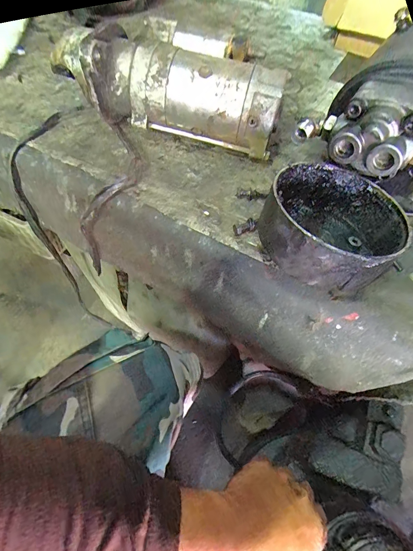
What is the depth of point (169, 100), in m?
0.30
